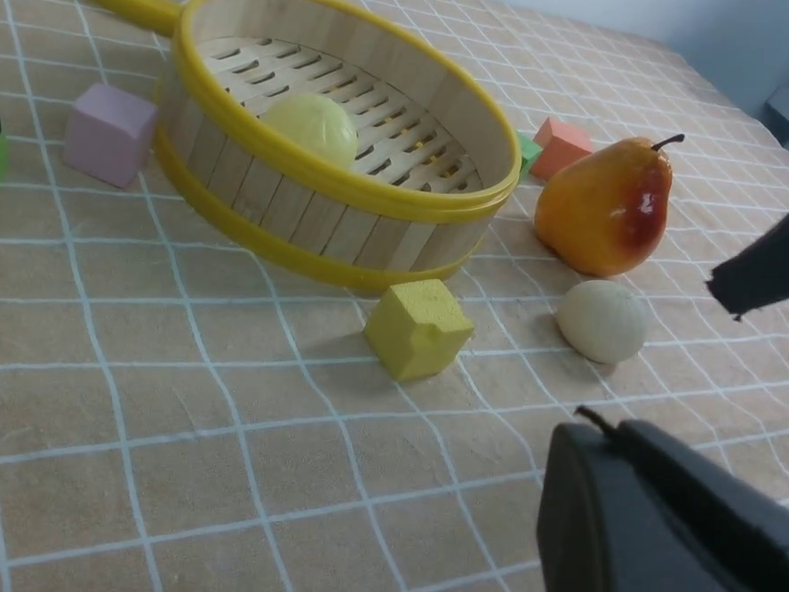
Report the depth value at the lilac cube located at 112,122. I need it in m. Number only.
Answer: 0.403
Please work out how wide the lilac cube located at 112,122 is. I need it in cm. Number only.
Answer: 4.2
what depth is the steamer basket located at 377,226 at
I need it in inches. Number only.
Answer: 16.2
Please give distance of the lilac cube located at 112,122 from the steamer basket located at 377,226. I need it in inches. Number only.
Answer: 5.7
